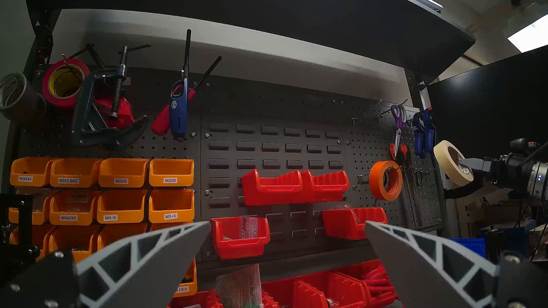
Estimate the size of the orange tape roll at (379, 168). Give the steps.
Physical size ~ 11.2 cm
Opposite edges: (385, 161), (385, 200)
Size in the image = 200 - 161 = 39 px
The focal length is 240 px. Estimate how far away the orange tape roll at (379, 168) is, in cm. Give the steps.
Depth = focal length * physical size / size in the image = 240 * 11.2 / 39 = 68.9 cm
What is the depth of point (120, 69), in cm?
44.0
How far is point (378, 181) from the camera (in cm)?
67.1
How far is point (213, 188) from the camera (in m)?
0.607
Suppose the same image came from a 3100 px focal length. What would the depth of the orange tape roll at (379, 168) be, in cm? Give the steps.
Depth = focal length * physical size / size in the image = 3100 * 11.2 / 39 = 890.3 cm
